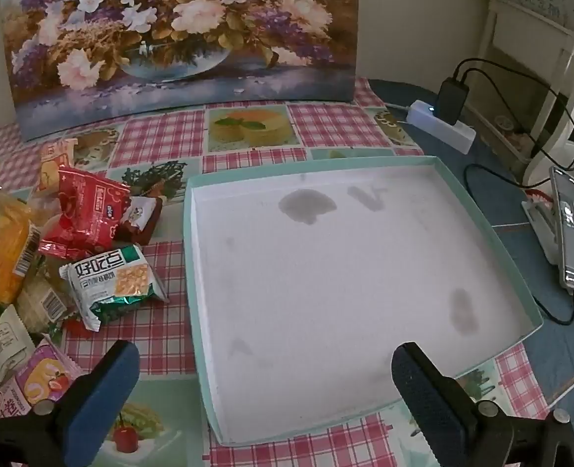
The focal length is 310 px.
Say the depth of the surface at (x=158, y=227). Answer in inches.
about 11.0 inches
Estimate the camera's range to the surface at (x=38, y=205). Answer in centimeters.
about 28.8 centimeters
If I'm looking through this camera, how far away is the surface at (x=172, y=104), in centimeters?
about 42.5 centimeters
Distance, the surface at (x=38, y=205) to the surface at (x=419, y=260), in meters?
about 0.444 meters
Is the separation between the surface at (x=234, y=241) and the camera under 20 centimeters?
no
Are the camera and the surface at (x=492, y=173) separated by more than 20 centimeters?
yes
